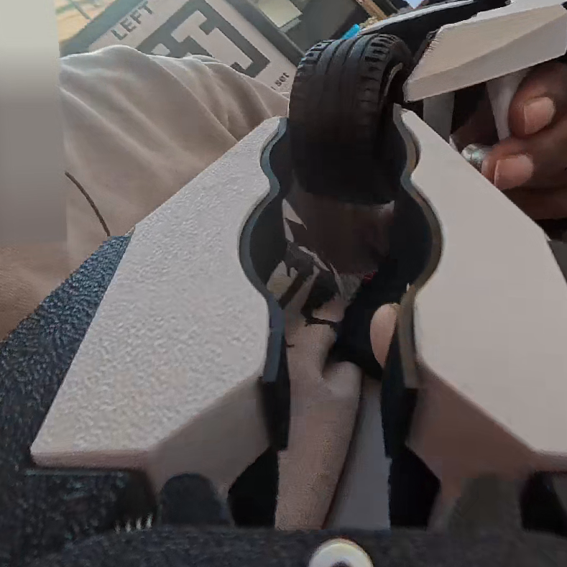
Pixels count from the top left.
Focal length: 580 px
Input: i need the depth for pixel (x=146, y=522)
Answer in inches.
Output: 3 inches
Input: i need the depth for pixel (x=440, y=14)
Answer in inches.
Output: 7 inches
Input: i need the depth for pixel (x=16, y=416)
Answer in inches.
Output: 3 inches
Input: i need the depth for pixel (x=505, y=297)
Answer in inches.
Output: 3 inches
